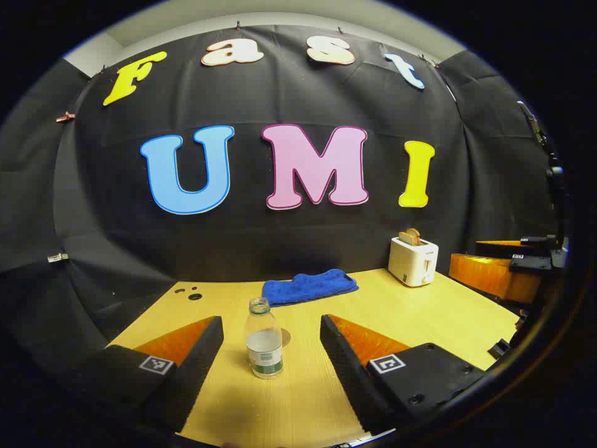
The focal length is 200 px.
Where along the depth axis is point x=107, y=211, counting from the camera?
It's about 500mm away.

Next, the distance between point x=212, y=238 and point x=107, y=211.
Approximately 472mm.

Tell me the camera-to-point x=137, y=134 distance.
462mm from the camera.

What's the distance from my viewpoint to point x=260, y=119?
It's roughly 547mm from the lens.

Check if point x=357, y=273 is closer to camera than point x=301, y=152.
No

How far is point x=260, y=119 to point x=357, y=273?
Looks like 750mm.

